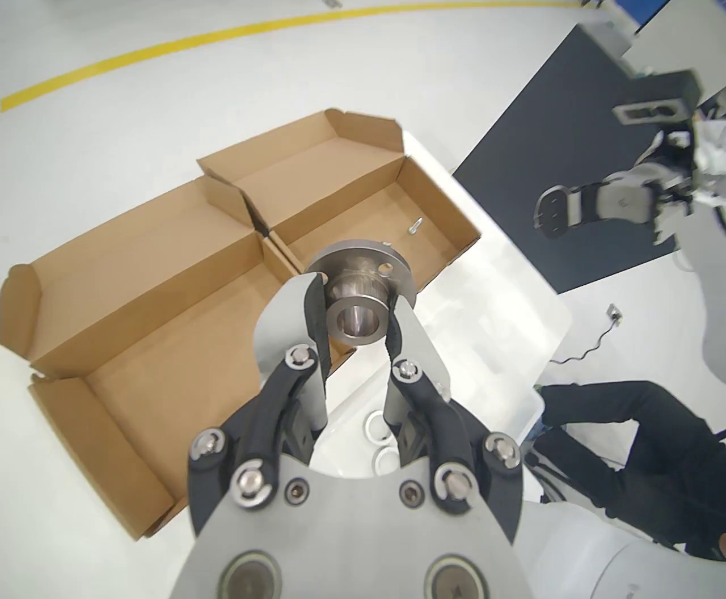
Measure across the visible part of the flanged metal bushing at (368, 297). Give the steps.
Physical size ≈ 4.8 cm
Endpoints: (348, 240), (382, 337)
Apparent size = √((382 - 348)² + (337 - 240)²) = 103 px
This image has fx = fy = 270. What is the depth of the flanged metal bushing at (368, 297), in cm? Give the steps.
Depth = focal length · physical size / apparent size = 270 · 4.8 / 103 = 12.6 cm
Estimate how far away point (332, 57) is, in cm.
170.2
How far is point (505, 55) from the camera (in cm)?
238.4
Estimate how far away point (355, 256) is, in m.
0.120
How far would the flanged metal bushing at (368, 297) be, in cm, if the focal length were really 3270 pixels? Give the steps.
Depth = focal length · physical size / apparent size = 3270 · 4.8 / 103 = 152.4 cm
